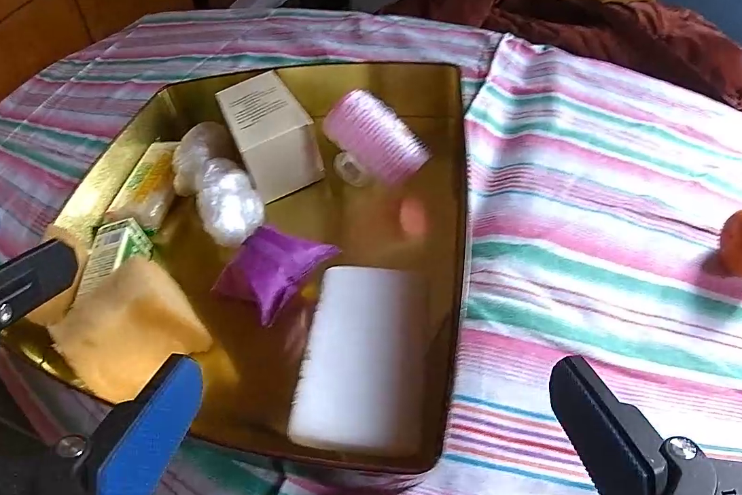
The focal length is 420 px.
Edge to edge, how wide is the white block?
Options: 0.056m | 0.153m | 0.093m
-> 0.056m
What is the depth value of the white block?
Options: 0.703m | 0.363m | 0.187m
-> 0.187m
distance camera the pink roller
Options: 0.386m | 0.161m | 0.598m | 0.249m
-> 0.249m
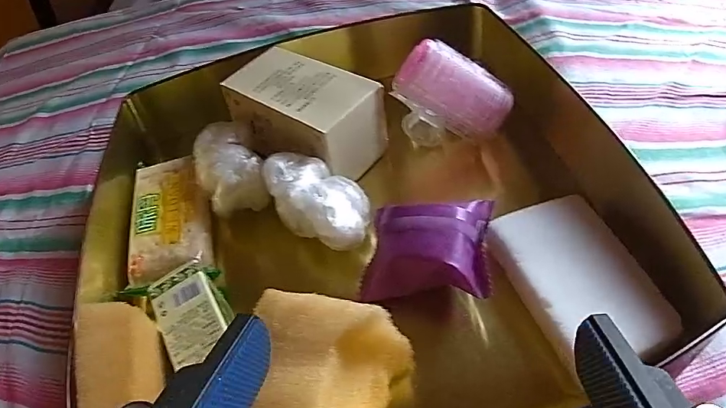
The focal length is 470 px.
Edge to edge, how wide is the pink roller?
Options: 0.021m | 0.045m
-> 0.045m
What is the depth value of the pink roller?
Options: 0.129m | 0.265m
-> 0.265m
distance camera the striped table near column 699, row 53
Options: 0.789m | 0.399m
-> 0.399m
